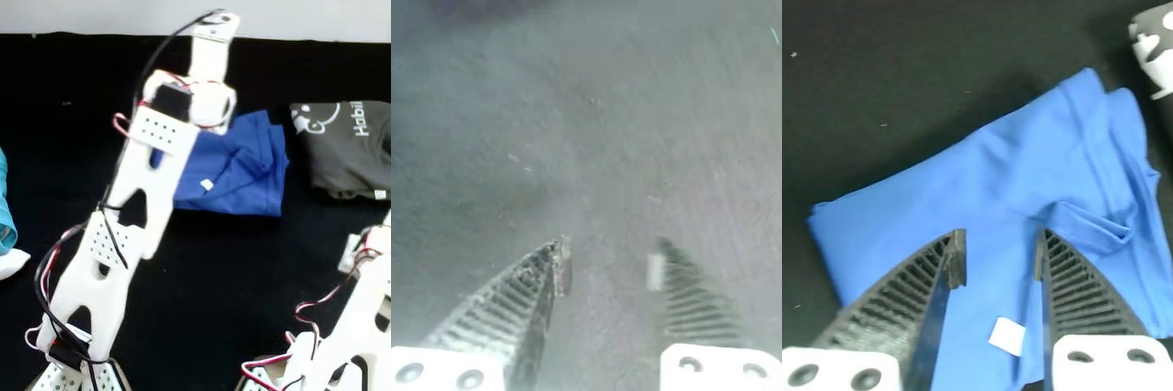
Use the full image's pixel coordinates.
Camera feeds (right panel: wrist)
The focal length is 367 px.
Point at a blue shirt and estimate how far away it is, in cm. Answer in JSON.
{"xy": [989, 187], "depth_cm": 24.2}
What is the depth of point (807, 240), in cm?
24.7
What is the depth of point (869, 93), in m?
0.268
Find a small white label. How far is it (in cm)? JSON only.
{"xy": [1006, 333], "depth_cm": 23.0}
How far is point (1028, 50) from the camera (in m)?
0.268
